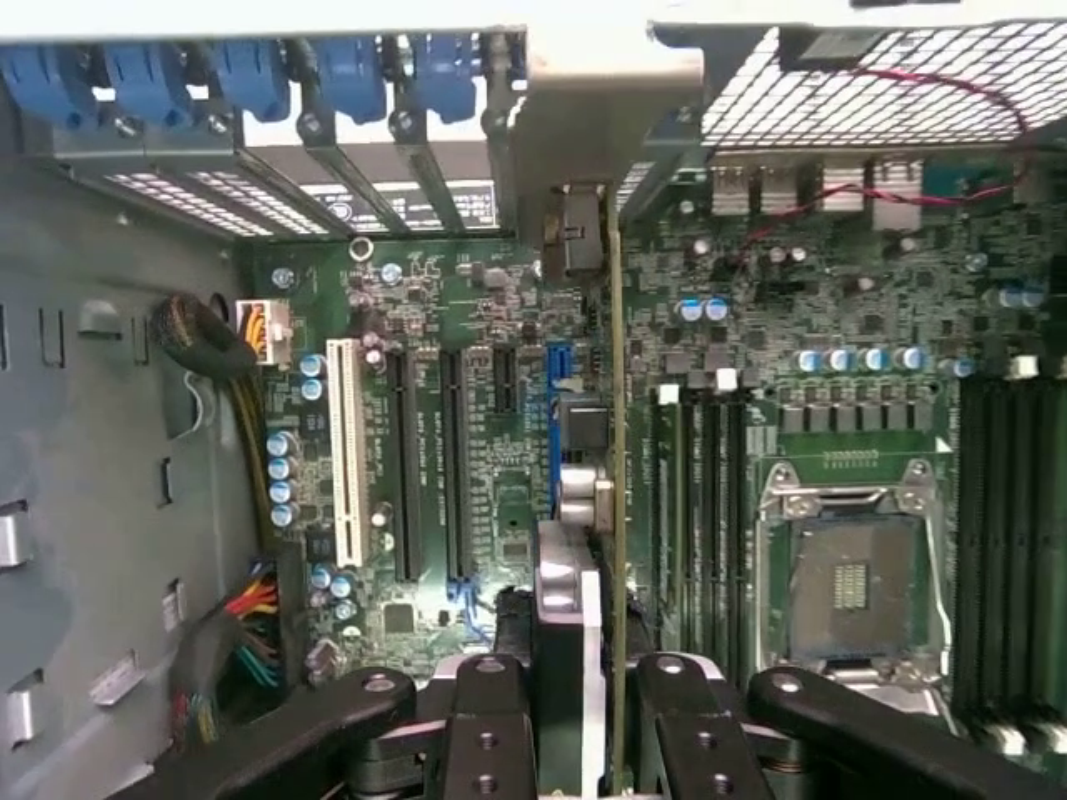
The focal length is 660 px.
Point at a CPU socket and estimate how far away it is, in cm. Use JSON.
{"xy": [851, 584], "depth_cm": 26.2}
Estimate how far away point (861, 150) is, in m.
0.216
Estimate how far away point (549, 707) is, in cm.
10.9
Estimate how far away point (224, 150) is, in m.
0.144
